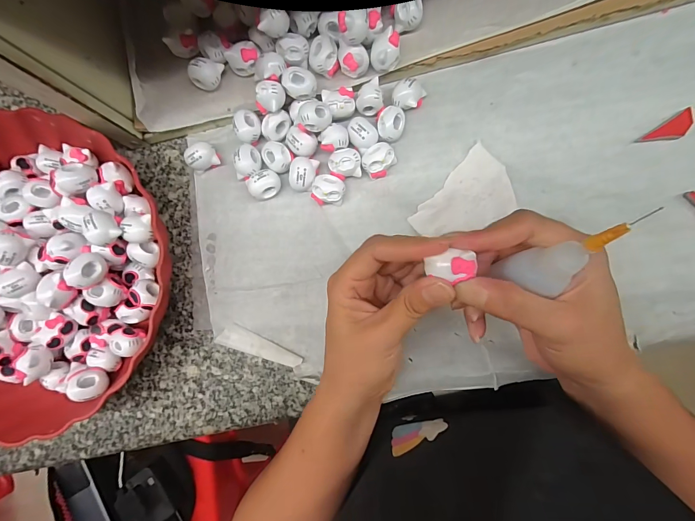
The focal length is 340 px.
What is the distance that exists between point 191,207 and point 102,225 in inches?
2.76

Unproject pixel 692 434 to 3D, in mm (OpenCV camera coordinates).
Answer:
(209, 105, 207)

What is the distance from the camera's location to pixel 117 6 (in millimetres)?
269

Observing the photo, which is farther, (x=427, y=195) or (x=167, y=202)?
(x=167, y=202)

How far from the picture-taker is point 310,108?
0.796 ft

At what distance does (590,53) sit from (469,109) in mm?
96

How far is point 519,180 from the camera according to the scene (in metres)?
0.257

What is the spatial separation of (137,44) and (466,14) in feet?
0.836

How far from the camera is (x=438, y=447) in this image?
0.216 m

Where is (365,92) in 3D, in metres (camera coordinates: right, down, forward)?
(0.013, -0.124, 0.253)

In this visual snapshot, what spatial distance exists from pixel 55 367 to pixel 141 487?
0.351m

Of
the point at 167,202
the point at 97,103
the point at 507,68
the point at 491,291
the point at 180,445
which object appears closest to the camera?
the point at 491,291

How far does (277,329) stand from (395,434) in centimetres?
11.7

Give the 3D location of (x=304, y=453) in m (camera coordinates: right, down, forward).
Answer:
(-0.029, 0.131, 0.233)

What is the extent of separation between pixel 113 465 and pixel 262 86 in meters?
0.599

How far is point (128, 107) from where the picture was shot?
263 millimetres

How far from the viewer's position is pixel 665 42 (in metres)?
0.249

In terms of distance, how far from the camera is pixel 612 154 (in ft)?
0.826

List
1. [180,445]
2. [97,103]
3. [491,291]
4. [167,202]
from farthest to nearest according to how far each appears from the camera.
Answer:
[180,445] > [167,202] > [97,103] > [491,291]

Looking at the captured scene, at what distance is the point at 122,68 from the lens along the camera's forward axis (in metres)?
0.261

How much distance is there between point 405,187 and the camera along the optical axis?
26.7 centimetres

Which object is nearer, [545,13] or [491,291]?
[491,291]
